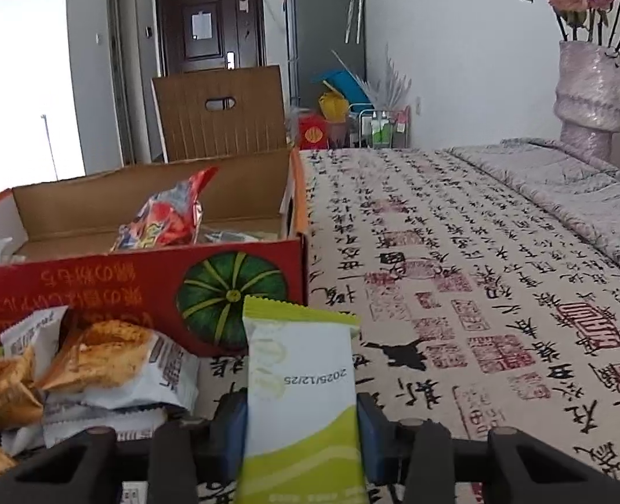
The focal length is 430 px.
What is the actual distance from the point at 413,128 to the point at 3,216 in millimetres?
1941

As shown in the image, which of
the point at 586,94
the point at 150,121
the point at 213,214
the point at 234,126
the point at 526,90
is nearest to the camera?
the point at 213,214

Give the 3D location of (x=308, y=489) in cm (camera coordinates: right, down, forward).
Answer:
(0.0, 5.7, 9.3)

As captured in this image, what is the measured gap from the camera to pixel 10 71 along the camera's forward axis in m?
2.225

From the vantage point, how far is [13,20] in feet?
6.825

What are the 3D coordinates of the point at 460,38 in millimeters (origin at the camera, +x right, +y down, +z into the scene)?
(547, -795, 1377)

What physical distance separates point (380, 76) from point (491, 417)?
2700 mm

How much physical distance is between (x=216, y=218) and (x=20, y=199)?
0.233 meters

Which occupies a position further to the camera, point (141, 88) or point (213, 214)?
point (141, 88)

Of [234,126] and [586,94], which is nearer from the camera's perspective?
[586,94]

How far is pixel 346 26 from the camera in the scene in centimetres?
281.8

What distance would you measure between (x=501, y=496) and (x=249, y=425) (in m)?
0.069

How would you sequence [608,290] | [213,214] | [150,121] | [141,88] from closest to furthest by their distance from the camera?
[608,290], [213,214], [141,88], [150,121]

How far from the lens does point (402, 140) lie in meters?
2.113

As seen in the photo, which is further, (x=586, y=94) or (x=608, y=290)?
(x=586, y=94)

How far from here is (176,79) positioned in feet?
3.904

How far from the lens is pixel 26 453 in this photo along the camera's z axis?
6.23 inches

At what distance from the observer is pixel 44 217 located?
41.8 centimetres

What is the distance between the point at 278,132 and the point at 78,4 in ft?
7.452

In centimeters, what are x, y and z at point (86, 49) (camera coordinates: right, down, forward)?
(-156.5, -149.3, 254.9)

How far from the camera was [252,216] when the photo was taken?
43.5 centimetres

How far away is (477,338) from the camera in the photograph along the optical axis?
9.58 inches

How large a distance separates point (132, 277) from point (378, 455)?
0.163m
